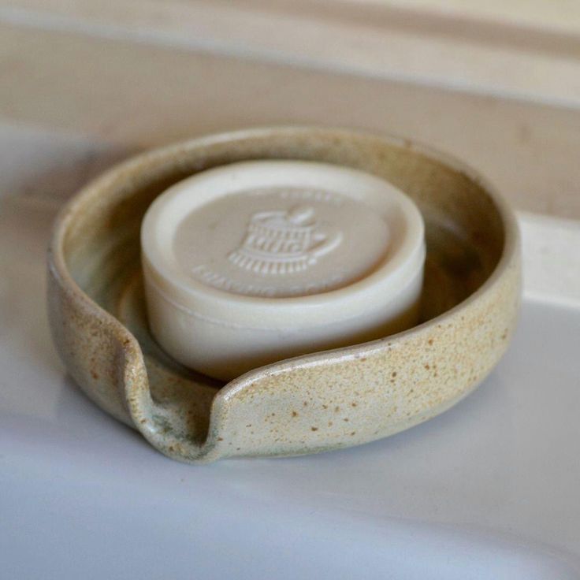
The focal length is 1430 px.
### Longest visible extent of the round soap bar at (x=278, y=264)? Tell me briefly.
It's about 3 inches long.

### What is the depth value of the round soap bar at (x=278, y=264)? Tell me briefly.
14 inches from the camera.

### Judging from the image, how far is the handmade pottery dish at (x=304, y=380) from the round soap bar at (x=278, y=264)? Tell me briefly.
Just about 2 inches.

